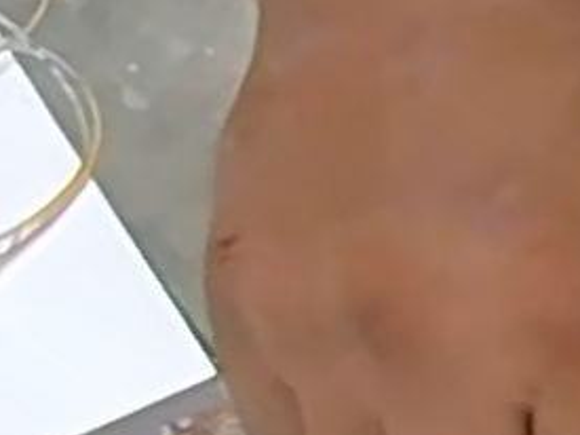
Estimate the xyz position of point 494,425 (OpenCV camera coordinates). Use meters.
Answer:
(0.031, 0.032, 0.240)

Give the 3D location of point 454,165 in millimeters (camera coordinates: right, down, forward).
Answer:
(25, -8, 245)

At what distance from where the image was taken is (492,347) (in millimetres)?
235

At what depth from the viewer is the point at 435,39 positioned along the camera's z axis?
0.261m

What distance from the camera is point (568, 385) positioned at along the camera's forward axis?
0.234 metres

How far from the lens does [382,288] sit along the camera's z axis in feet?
0.791

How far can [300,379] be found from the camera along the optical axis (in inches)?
10.52

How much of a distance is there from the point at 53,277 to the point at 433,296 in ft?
2.160

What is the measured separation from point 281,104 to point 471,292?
0.177ft

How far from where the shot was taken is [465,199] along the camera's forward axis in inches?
9.52

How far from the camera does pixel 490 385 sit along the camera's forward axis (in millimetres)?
237

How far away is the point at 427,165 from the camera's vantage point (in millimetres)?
247

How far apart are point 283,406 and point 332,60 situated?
0.062m

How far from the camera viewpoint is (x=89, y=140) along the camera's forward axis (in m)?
0.854

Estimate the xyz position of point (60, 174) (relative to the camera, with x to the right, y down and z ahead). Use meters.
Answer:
(-0.125, -0.024, 0.830)

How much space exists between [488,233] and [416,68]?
36 millimetres
